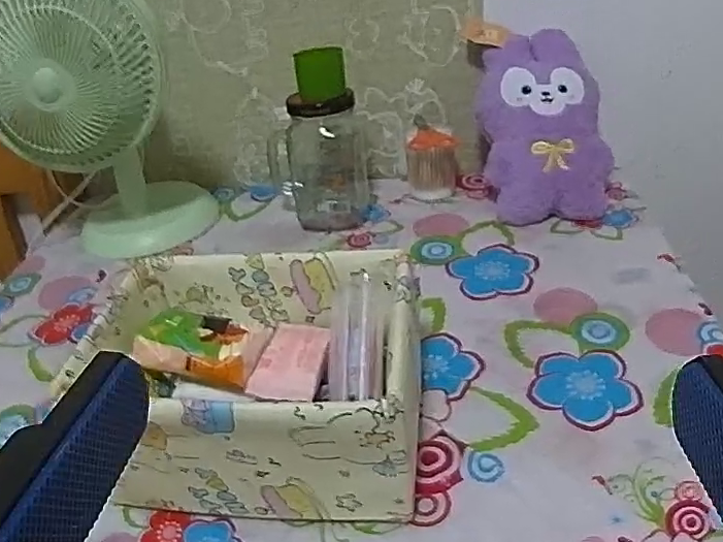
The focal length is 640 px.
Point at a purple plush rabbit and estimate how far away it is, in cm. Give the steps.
Position in the image: (536, 97)
Endpoints: (487, 135), (597, 120)
Size in pixels = sqrt((597 - 487)**2 + (135 - 120)**2) = 111 px
Actual size ~ 12.1 cm
Distance from the camera = focal length * actual size / size in pixels = 640 * 12.1 / 111 = 69.8 cm
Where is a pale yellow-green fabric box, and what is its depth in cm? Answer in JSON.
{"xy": [238, 455], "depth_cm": 30.1}
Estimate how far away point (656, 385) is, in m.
0.41
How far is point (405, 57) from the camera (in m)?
0.75
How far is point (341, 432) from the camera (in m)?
0.29
